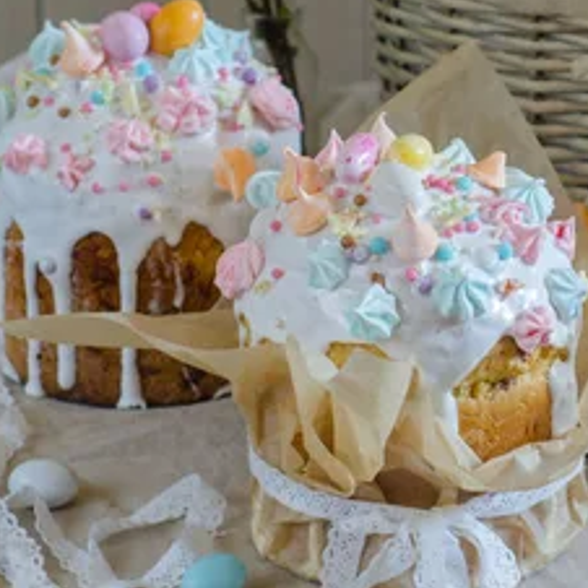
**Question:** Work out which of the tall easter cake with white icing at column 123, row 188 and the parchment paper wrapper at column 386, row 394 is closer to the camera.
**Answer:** The parchment paper wrapper, it seems.

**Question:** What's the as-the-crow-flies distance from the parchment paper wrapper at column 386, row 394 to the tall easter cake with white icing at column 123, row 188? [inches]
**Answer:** ~8.2 in

